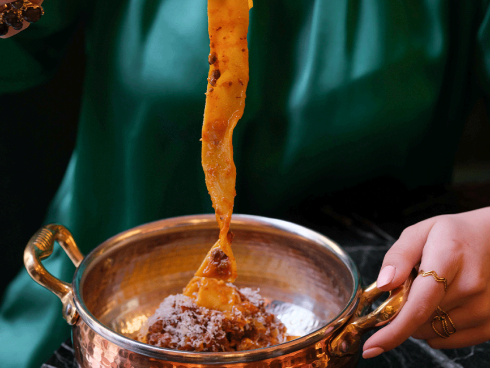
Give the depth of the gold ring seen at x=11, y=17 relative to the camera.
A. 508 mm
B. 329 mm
A
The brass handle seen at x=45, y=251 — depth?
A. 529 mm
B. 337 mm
A
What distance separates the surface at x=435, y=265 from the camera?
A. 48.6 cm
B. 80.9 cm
A
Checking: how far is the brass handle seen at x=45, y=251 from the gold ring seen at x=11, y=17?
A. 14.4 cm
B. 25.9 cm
A
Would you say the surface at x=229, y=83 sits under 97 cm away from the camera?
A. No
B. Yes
B
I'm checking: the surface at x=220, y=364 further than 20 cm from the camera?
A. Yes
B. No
A
